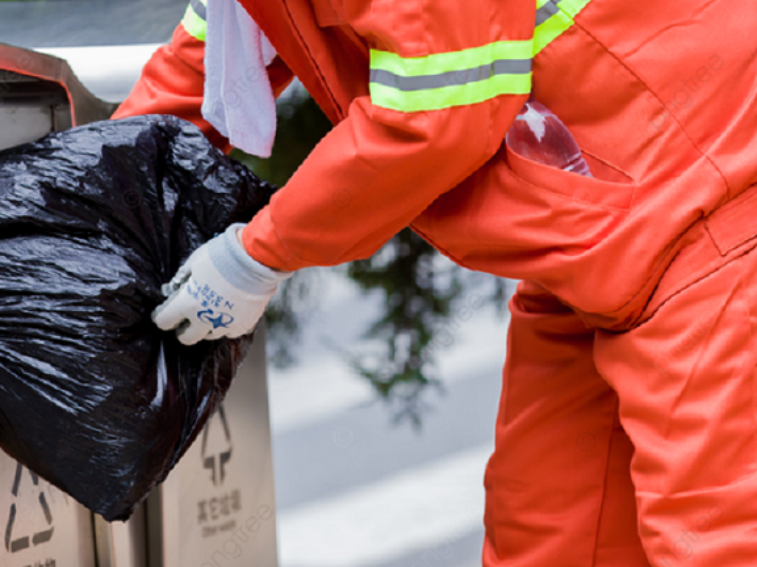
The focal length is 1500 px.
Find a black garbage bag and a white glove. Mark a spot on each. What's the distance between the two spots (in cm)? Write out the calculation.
Black garbage bag: pixel (66, 293), depth ≈ 193.5 cm
White glove: pixel (217, 292), depth ≈ 193.0 cm
Gap across the image ≈ 19.5 cm
Depth gap = 193.5 − 193.0 = 0.5 cm
Straight-line distance = √(gap across the image² + depth gap²) = √(19.5² + 0.5²) = 19.5 cm
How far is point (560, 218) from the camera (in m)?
1.805
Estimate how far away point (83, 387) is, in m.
1.926
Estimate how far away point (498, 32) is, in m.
1.762
